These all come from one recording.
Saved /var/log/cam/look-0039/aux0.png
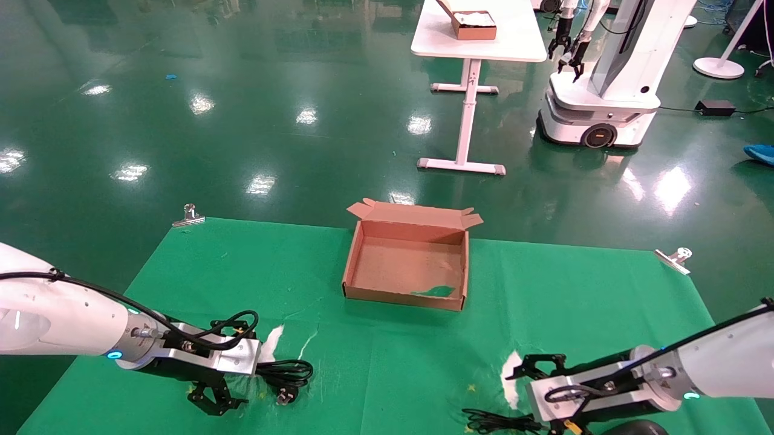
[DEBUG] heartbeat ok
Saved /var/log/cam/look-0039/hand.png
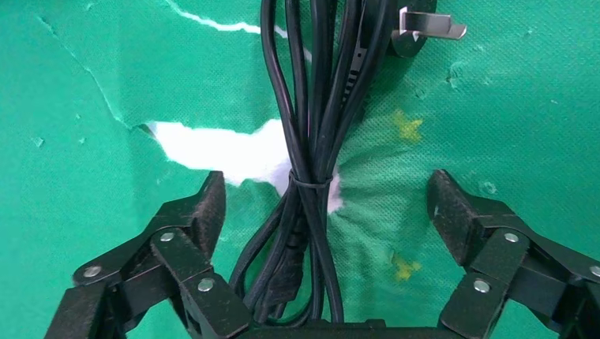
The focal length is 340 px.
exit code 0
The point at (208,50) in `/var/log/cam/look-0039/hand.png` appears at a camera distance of 6.7 inches.
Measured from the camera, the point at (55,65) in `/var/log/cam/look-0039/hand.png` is 7.6 inches away.
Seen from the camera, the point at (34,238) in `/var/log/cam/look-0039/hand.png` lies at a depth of 8.9 inches.
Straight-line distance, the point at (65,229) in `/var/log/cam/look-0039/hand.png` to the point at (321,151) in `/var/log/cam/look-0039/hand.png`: 7.2 inches.
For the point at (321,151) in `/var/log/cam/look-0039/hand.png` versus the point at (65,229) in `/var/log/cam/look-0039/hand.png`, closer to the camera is the point at (321,151) in `/var/log/cam/look-0039/hand.png`.
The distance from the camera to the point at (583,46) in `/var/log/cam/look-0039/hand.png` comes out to 5.3 inches.
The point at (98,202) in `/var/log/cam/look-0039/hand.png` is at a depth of 8.2 inches.
